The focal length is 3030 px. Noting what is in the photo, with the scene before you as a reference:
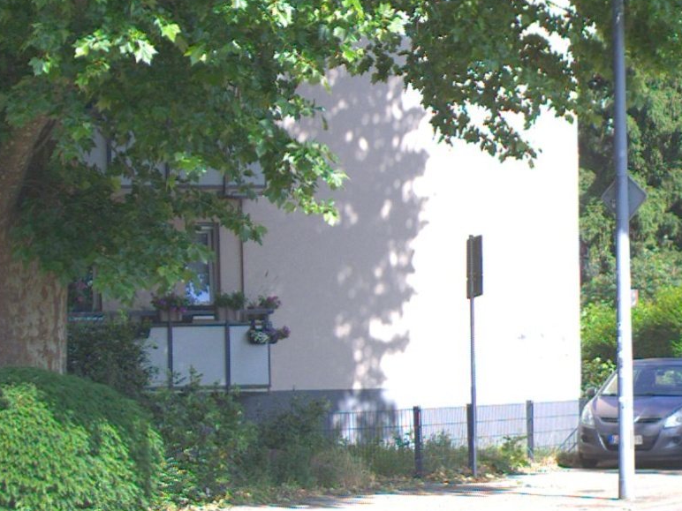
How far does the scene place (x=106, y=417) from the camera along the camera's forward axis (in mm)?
27561

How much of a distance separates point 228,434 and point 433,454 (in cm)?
841

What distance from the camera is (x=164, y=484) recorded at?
28419 mm

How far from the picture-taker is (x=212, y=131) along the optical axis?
26.3 m

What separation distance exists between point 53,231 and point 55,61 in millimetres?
5104

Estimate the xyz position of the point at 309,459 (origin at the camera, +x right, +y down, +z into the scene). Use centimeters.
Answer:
(-35, 227, 3391)

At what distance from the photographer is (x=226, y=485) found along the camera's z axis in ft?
100

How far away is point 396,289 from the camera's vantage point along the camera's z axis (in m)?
43.7

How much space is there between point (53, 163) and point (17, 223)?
0.84m

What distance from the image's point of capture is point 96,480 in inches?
1071

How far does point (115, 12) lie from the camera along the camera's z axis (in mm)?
24832

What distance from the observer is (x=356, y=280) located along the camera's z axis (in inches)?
1714

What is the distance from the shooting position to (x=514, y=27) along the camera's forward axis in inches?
1228

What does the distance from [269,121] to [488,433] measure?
17.9 m

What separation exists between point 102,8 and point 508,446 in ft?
54.1

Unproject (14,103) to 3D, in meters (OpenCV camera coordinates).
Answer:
(-3.16, -1.46, 29.28)

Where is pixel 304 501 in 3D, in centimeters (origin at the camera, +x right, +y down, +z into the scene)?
(-39, 256, 3156)

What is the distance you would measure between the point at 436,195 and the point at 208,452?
14.3 m
